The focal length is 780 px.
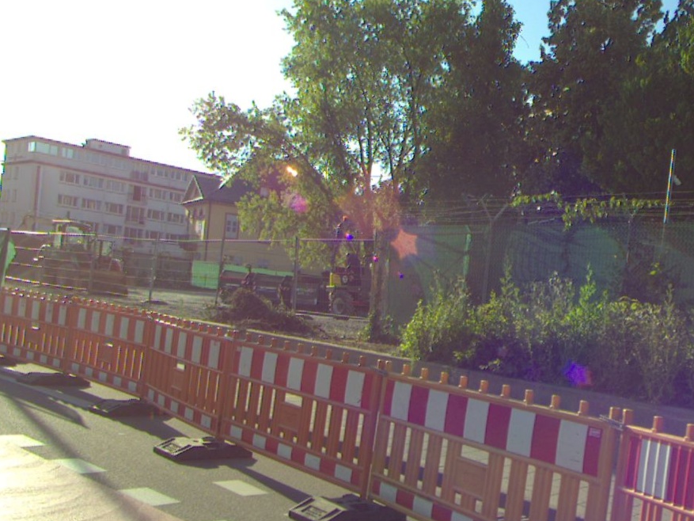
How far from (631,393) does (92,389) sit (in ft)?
22.7

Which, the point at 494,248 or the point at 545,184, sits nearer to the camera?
the point at 494,248

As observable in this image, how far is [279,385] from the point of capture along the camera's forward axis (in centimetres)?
678

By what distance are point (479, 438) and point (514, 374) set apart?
4383 millimetres

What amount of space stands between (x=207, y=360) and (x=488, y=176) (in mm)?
35186

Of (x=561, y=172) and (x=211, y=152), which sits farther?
(x=211, y=152)

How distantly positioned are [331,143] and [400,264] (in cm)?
3883

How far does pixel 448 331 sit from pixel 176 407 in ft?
11.6

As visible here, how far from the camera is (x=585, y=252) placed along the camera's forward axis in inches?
430

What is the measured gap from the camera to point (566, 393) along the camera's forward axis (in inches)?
328

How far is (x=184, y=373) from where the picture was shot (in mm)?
12695

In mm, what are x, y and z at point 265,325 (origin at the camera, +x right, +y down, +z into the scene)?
(-1520, 1195, 15261)

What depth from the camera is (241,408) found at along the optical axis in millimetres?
9878

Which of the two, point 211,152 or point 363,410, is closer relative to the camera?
point 363,410

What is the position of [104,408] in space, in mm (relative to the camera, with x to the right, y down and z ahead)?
(-2629, 1582, 8951)

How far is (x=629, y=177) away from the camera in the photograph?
1088 inches

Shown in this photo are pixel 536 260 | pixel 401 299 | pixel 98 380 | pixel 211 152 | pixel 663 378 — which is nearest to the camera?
pixel 663 378

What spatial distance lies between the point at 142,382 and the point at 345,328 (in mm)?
8817

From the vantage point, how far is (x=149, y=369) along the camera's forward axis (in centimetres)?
922

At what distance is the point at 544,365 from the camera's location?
28.8ft

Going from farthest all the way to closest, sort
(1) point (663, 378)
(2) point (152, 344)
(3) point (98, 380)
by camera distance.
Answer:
(3) point (98, 380)
(2) point (152, 344)
(1) point (663, 378)

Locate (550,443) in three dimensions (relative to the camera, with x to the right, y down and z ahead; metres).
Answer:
(1.15, 0.99, 4.27)

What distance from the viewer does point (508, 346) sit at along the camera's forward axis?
917 centimetres
